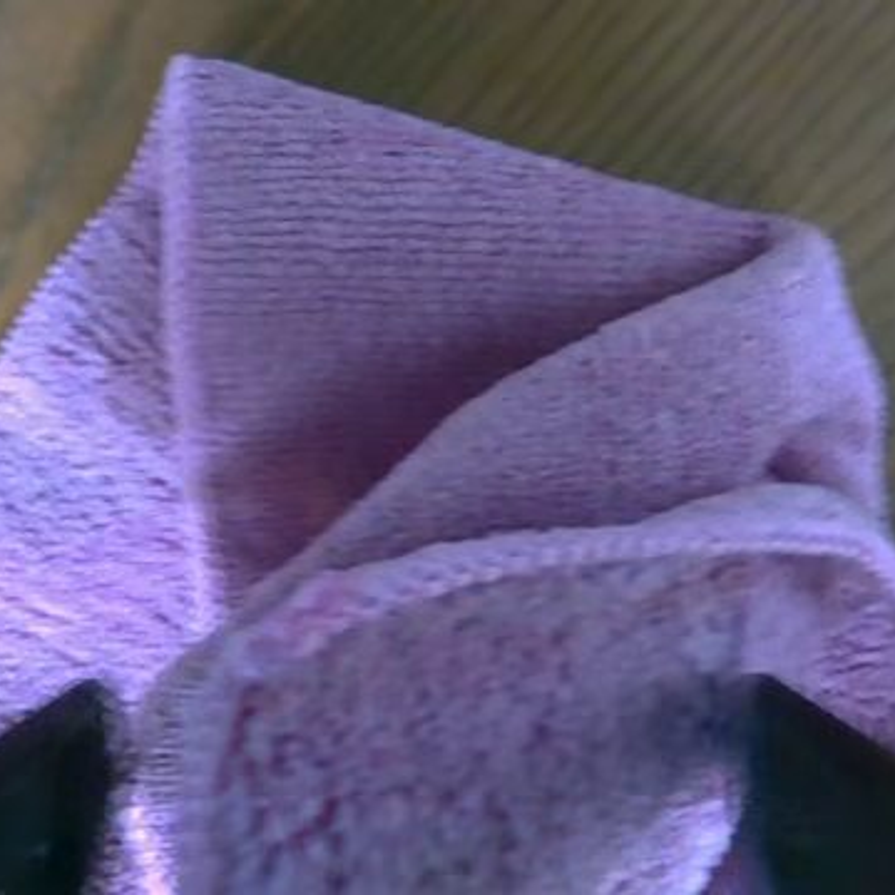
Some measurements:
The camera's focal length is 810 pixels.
Given the gripper's current pointing direction, how far ahead of the fingertips is the purple cloth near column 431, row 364? A rough figure will do. Tell me briefly.
Answer: Looks like 0.05 meters.
Work out how much the end effector should move sideways and vertically to point at the purple cloth. A rough figure will do. Answer in a sentence.
Answer: That's 0.00 meters to the right and 0.03 meters up.
